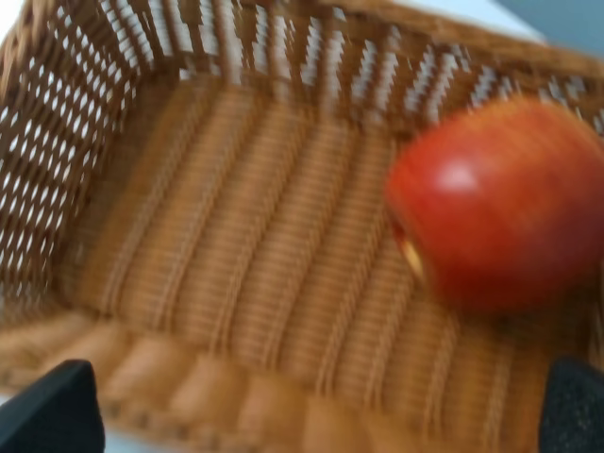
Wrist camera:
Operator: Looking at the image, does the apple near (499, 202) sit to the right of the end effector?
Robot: Yes
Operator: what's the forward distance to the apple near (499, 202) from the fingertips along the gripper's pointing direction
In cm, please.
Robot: 10 cm
